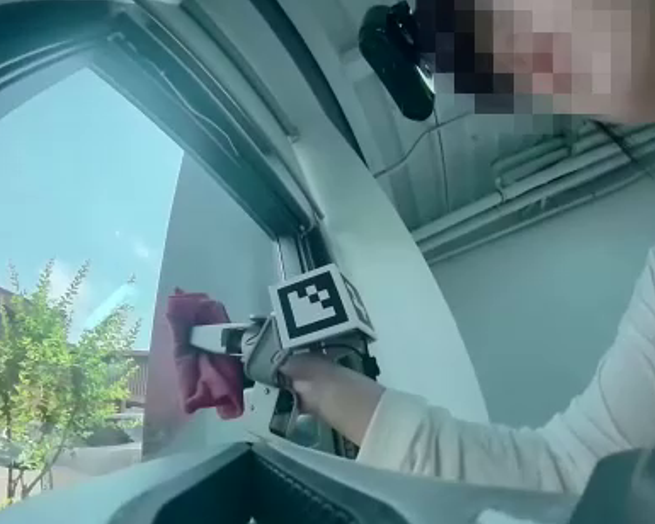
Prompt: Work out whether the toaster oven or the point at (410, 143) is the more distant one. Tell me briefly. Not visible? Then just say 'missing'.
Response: missing

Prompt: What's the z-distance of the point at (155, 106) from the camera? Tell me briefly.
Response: It's 42.2 cm away.

